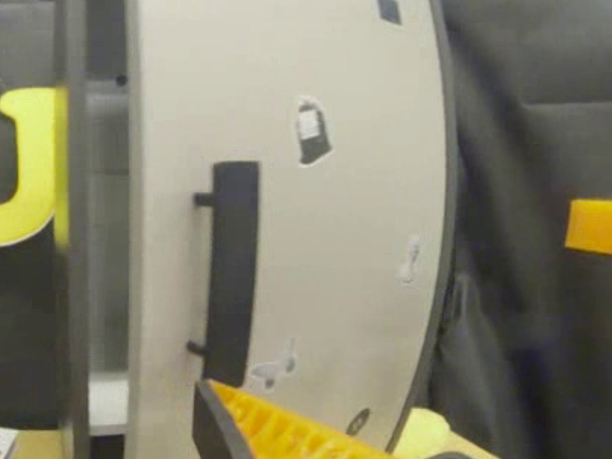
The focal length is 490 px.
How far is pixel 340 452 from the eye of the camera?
117mm

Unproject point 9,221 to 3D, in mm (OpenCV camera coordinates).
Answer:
(-520, -6, 742)

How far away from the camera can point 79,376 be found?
1.220 ft

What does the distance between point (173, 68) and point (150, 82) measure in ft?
0.07

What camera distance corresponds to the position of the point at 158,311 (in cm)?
32.4

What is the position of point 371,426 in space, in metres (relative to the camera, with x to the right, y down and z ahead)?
(0.109, 0.272, 0.565)

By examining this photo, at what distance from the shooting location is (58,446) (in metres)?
0.79

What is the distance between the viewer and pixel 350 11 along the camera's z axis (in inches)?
16.53

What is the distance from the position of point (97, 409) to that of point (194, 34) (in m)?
0.41

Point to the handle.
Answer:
[232, 270]

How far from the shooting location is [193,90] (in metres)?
0.32

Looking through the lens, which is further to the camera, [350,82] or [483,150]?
[483,150]

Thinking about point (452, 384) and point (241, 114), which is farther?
point (452, 384)

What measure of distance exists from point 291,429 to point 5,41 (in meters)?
0.96

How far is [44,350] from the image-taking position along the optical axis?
0.82 m

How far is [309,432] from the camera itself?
12.7 centimetres

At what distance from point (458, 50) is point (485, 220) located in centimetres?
42.0

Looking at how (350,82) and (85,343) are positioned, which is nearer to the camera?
(85,343)

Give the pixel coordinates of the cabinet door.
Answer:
(277, 171)
